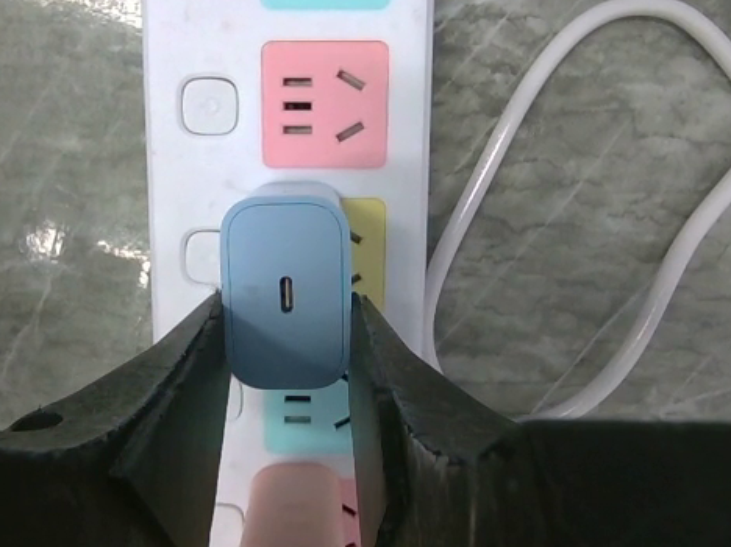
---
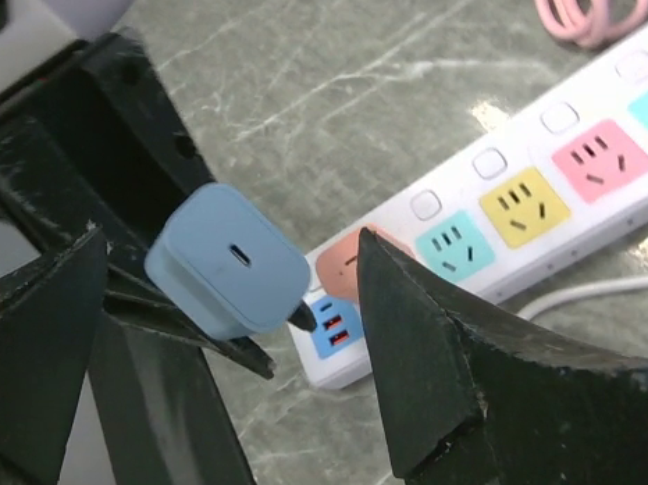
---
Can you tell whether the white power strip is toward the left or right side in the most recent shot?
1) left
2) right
2) right
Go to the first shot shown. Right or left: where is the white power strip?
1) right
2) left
2) left
